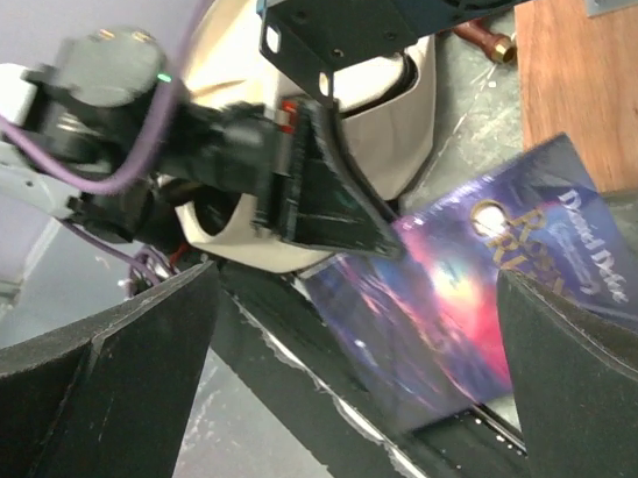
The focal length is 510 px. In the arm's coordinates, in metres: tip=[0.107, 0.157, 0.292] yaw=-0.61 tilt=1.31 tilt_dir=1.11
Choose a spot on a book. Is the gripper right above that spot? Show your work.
Book: pixel (524, 221)
Going straight down, the gripper lands at: (555, 366)
Gap right in the image ≈ 0.009 m, ignoring height (the point only appears left of the landing spot because of the viewpoint)
Gap up in the image ≈ 0.085 m
Image right, in the arm's axes = (cos(yaw), sin(yaw)) = (cos(-0.61), sin(-0.61)) = (0.820, -0.573)
Image up, in the arm's axes = (-sin(yaw), cos(yaw)) = (0.573, 0.820)
Move = gap right × image right + gap up × image up = 0.009 × (0.820, -0.573) + 0.085 × (0.573, 0.820) = (0.056, 0.065) m
New position = tip + move = (0.107, 0.157) + (0.056, 0.065) = (0.163, 0.222) m
Length of the move = √(0.056² + 0.065²) = 0.086 m
Lined up (within 0.02 m)? 0.086 ≥ 0.02, so no
